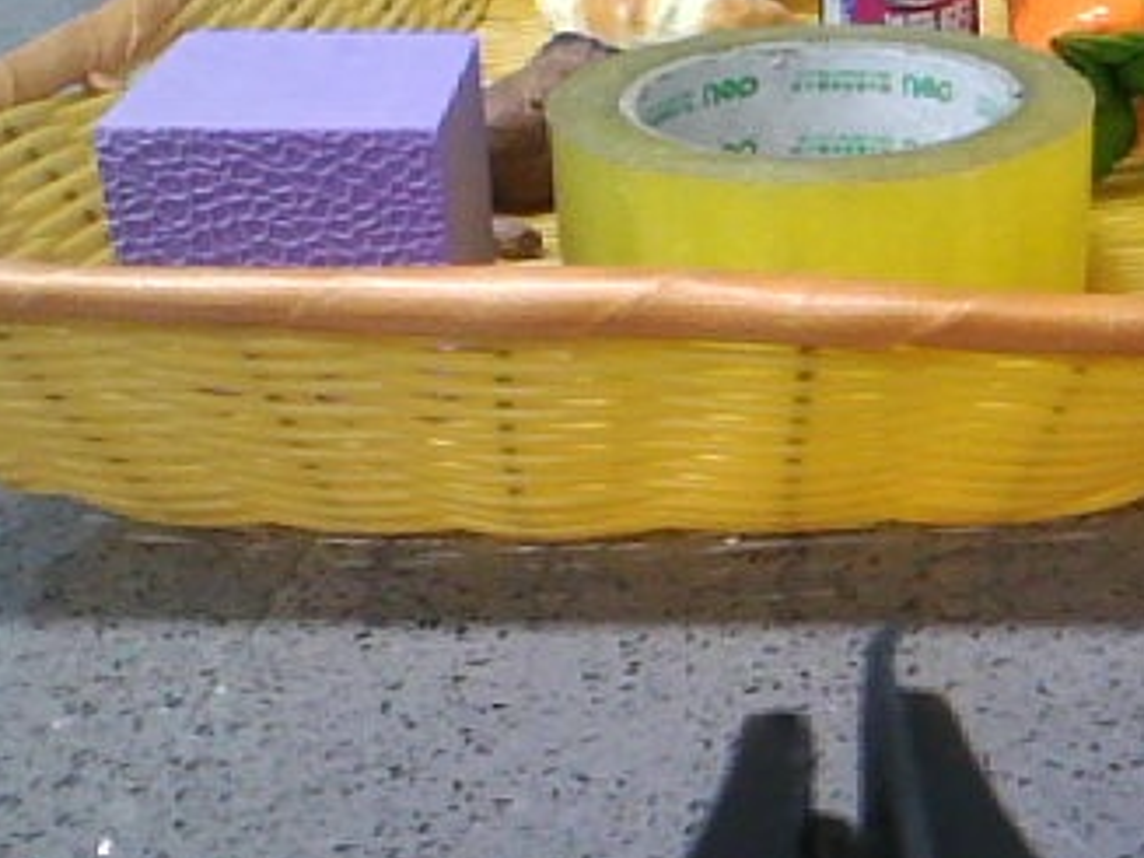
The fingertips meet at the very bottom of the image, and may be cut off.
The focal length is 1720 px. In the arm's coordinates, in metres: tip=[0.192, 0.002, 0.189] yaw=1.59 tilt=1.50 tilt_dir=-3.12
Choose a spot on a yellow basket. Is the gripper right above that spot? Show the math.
Yellow basket: pixel (589, 390)
Going straight down, the gripper lands: below the image
Gap right in the image ~ -0.042 m
Gap up in the image ~ 0.147 m
Image right, in the arm's axes = (cos(yaw), sin(yaw)) = (cos(1.59), sin(1.59)) = (-0.019, 1.000)
Image up, in the arm's axes = (-sin(yaw), cos(yaw)) = (-1.000, -0.019)
Move = gap right * image right + gap up * image up = -0.042 * (-0.019, 1.000) + 0.147 * (-1.000, -0.019) = (-0.146, -0.045) m
Target = tip + move = (0.192, 0.002) + (-0.146, -0.045) = (0.046, -0.043) m
Length of the move = sqrt((-0.146)**2 + (-0.045)**2) = 0.153 m
Lined up (within 0.02 m)? 0.153 >= 0.02, so no
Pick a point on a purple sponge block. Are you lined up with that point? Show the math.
Purple sponge block: pixel (295, 148)
Going straight down, the gripper lands: below the image
Gap right in the image ~ -0.099 m
Gap up in the image ~ 0.203 m
Image right, in the arm's axes = (cos(yaw), sin(yaw)) = (cos(1.59), sin(1.59)) = (-0.019, 1.000)
Image up, in the arm's axes = (-sin(yaw), cos(yaw)) = (-1.000, -0.019)
Move = gap right * image right + gap up * image up = -0.099 * (-0.019, 1.000) + 0.203 * (-1.000, -0.019) = (-0.201, -0.103) m
Target = tip + move = (0.192, 0.002) + (-0.201, -0.103) = (-0.009, -0.101) m
Length of the move = sqrt((-0.201)**2 + (-0.103)**2) = 0.226 m
Lined up (within 0.02 m)? 0.226 >= 0.02, so no
